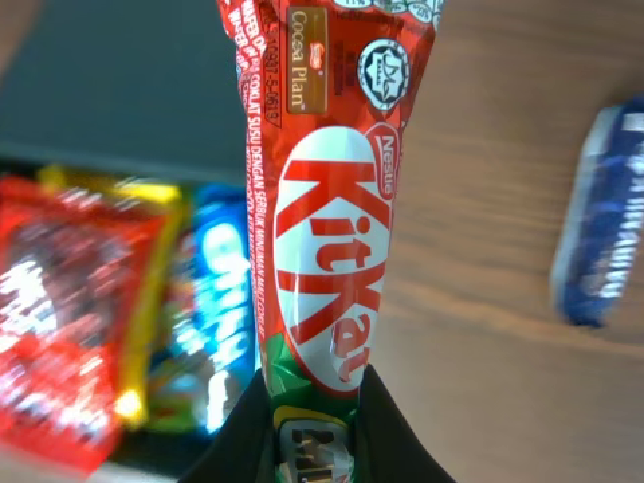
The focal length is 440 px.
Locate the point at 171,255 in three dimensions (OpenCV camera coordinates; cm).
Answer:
(-10.1, 0.9, 28.7)

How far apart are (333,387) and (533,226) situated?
25.9 cm

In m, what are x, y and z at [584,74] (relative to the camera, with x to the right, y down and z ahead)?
(0.166, -0.106, 0.279)

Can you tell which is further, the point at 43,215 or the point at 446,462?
the point at 446,462

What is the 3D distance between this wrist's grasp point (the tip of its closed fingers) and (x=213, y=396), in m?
0.213

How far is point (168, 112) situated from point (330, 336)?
218mm

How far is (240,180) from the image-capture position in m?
0.232

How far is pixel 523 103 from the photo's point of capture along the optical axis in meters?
0.285

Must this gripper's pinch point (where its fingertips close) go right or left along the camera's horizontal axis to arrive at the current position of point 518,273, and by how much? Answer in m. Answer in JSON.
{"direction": "right", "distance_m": 0.135}

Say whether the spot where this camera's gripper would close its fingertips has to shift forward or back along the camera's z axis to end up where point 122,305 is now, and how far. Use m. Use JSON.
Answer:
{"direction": "forward", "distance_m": 0.164}

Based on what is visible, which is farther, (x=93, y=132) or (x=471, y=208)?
(x=471, y=208)

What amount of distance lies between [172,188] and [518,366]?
0.853ft

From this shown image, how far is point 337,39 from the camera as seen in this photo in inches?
2.47

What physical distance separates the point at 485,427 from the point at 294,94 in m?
0.309

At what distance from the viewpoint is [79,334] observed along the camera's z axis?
0.250 m

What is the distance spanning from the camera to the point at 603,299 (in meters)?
0.272

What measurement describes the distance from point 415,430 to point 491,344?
0.082 meters

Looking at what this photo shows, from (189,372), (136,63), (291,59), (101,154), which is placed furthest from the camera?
(189,372)

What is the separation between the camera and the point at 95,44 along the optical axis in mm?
271

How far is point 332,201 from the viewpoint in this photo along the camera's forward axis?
67 mm

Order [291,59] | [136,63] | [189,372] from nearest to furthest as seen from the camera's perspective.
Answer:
[291,59], [136,63], [189,372]

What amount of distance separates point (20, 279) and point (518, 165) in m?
0.319

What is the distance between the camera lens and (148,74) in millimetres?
259

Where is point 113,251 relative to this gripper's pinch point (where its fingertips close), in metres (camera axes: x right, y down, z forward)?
(-0.122, -0.028, 0.162)

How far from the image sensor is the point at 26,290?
251mm

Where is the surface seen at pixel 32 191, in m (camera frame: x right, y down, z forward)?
(-0.182, -0.032, 0.266)
